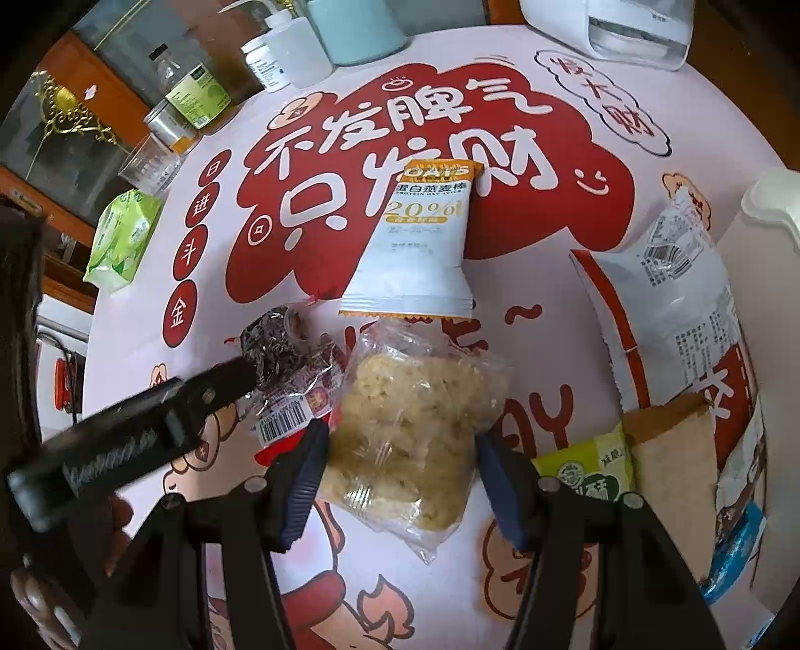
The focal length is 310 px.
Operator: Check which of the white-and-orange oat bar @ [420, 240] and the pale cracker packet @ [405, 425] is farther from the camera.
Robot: The white-and-orange oat bar
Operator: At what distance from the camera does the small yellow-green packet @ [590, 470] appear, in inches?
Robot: About 4.2 inches
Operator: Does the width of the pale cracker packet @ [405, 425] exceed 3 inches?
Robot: Nope
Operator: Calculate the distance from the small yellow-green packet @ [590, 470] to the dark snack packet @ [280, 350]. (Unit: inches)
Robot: About 6.7 inches
